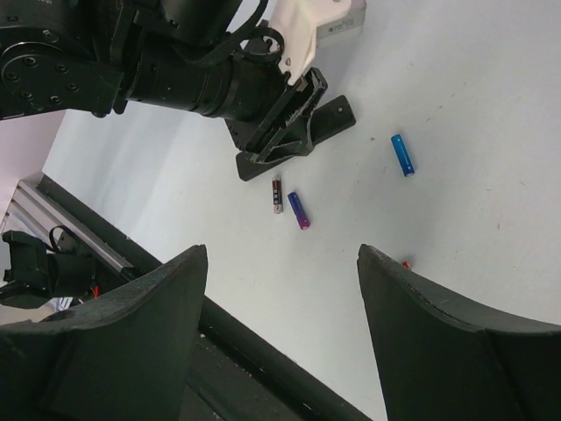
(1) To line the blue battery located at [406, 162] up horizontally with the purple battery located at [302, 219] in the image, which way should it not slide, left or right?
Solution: Right
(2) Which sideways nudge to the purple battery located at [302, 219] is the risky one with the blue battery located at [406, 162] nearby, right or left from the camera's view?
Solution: Right
